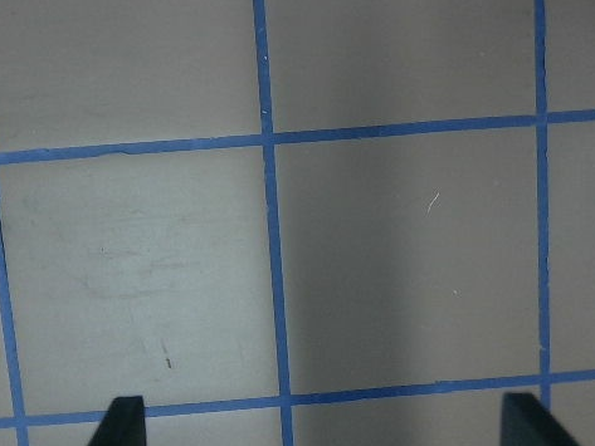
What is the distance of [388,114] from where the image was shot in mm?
506

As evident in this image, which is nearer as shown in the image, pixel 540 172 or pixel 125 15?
pixel 125 15

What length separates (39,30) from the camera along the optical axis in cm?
47.6

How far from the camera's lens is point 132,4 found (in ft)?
1.567

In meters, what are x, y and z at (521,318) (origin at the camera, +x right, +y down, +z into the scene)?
(0.203, 0.087, 0.542)

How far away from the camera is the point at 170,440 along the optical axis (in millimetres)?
539

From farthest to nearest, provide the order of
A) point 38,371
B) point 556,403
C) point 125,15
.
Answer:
point 556,403 > point 38,371 > point 125,15

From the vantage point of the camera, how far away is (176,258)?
51.3 cm

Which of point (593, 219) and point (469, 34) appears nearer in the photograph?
point (469, 34)

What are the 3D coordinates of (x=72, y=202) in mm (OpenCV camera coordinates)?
(-196, -17, 500)

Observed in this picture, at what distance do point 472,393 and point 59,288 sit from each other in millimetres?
386

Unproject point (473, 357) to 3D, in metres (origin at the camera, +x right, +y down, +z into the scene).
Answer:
(0.161, 0.123, 0.545)

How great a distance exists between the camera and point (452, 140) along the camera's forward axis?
20.19 inches

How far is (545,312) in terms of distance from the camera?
0.543 meters

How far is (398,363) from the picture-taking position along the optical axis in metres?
0.541

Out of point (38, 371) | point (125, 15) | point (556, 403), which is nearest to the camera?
point (125, 15)

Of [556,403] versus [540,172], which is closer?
[540,172]

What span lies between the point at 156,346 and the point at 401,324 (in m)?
0.222

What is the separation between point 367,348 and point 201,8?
0.334 m

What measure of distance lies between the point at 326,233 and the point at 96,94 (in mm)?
232

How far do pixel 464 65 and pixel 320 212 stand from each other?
179 millimetres

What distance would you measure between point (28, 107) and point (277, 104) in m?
0.213

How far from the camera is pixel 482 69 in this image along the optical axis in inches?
19.89
